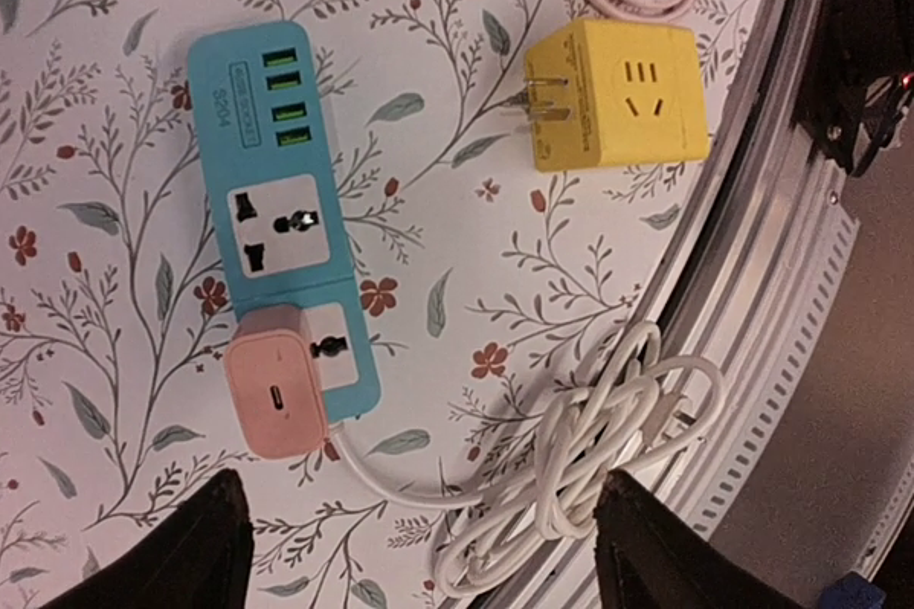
In the camera's view, shifting the gripper which way, left or right, would narrow the sideways gap to the yellow cube adapter @ (614, 86)? right
Which would be the incorrect pick if the instruction was 'take the one on the right in this view', the blue power strip @ (281, 235) or the yellow cube adapter @ (614, 86)? the blue power strip
